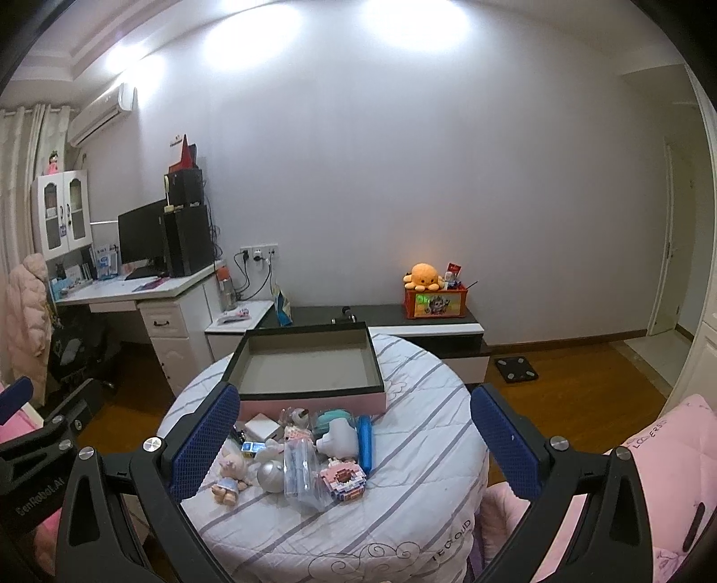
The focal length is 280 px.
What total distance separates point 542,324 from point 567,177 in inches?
41.76

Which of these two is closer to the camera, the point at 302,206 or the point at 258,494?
the point at 258,494

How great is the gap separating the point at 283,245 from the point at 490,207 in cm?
123.1

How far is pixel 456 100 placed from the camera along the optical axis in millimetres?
1173

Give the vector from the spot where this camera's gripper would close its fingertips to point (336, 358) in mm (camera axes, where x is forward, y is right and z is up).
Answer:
(454, -37, -71)

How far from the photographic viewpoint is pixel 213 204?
1.454 meters

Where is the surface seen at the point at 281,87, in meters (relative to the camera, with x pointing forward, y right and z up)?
(1.182, -0.413, 1.269)

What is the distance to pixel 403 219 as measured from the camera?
4.811ft

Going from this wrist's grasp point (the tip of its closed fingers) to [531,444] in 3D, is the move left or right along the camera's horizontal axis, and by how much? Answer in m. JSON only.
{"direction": "right", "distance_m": 0.053}

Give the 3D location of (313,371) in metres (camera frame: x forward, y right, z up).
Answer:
(0.542, -0.081, -0.129)

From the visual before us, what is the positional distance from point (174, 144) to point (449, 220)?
1.622 m

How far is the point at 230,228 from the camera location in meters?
1.511

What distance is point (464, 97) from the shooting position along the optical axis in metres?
1.158

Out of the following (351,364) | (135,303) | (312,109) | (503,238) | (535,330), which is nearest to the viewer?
(351,364)

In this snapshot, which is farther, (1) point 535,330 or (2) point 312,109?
(1) point 535,330

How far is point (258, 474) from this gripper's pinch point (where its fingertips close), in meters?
0.262

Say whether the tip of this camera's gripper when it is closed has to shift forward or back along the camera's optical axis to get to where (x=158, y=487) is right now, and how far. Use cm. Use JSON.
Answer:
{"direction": "back", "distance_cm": 8.5}

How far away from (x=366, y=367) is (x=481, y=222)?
1.307 meters

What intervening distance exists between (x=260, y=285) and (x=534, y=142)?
1962mm

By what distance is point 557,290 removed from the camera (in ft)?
5.116

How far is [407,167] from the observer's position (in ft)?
4.439

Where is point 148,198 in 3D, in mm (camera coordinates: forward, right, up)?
(1430, -1438, 765)

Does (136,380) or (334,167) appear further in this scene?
(136,380)

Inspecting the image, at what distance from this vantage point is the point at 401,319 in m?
1.437

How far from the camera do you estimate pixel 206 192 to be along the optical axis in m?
1.425

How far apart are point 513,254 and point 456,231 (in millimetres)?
418

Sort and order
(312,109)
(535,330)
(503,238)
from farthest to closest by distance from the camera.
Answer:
1. (535,330)
2. (503,238)
3. (312,109)
